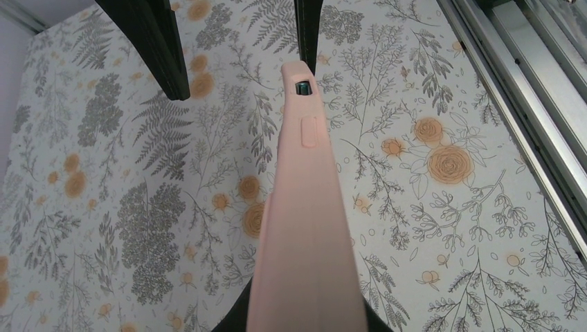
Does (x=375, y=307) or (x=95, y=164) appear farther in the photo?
(x=95, y=164)

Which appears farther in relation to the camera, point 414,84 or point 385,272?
point 414,84

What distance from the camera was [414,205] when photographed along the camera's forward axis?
287 mm

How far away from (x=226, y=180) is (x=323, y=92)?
156mm

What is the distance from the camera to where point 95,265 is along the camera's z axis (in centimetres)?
38.2

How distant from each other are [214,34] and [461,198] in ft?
1.29

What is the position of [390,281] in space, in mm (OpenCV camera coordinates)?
(88, 107, 273)

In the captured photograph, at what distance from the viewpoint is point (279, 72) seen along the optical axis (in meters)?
0.39

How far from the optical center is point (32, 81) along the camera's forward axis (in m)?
0.56

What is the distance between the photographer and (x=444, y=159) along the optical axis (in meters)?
0.29

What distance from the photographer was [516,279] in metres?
0.24

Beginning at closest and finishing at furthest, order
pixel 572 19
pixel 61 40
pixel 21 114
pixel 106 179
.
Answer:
pixel 572 19 < pixel 106 179 < pixel 21 114 < pixel 61 40

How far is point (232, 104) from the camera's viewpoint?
393 mm

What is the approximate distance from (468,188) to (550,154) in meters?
0.07

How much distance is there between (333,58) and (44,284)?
0.48m

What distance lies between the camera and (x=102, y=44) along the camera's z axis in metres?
0.53

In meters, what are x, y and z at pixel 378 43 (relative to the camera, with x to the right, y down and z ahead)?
(0.099, -0.144, 0.353)

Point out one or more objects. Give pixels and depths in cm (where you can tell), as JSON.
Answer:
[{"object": "pink phone case", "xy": [305, 229]}, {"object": "metal rail", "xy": [527, 90], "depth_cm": 28.3}]
